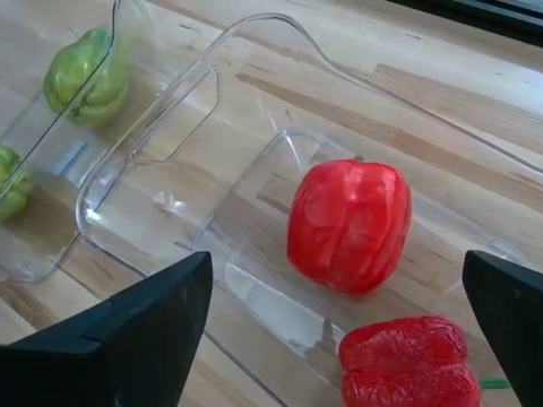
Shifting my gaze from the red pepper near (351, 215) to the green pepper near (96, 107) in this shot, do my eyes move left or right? left
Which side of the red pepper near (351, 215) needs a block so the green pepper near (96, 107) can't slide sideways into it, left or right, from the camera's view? left
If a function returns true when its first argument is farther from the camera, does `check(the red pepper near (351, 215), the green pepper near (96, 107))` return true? no
